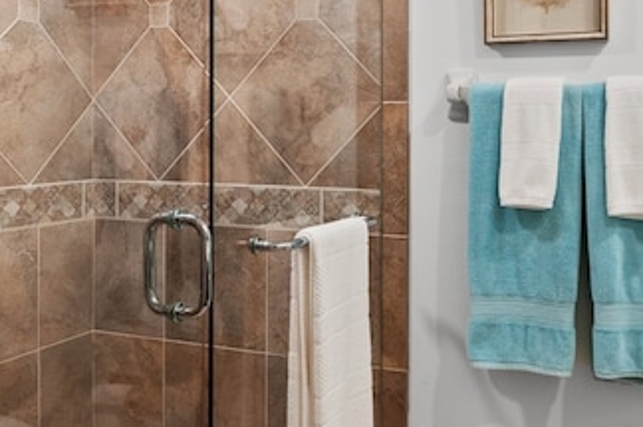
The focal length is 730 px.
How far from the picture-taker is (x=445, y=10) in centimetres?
171

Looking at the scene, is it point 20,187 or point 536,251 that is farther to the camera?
point 536,251

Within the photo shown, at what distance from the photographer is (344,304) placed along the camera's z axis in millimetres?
1536

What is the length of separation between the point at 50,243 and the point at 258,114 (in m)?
0.45

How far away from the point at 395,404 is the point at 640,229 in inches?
29.3

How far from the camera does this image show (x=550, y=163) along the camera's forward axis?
1496mm

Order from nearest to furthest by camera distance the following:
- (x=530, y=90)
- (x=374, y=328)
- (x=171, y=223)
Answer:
(x=171, y=223) → (x=530, y=90) → (x=374, y=328)

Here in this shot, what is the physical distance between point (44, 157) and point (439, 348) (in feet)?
3.57

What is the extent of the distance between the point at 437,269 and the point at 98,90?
3.22ft

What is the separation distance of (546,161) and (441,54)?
0.40m

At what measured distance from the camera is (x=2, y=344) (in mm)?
1015

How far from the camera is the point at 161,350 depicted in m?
1.20

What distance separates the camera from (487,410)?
5.73 ft

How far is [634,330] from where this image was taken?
1476mm

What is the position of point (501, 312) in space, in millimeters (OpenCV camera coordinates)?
(394, 215, 1598)

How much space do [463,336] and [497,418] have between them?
0.20 meters

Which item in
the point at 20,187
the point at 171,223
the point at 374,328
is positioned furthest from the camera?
the point at 374,328

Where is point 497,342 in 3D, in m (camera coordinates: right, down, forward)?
(0.39, 0.28, 1.60)

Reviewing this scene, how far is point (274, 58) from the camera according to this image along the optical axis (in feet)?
4.55

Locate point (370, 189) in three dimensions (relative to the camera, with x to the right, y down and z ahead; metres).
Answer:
(0.12, -0.06, 1.73)

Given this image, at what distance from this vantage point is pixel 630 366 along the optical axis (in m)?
1.47

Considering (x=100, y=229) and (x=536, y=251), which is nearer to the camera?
(x=100, y=229)

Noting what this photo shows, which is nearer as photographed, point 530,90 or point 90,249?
point 90,249
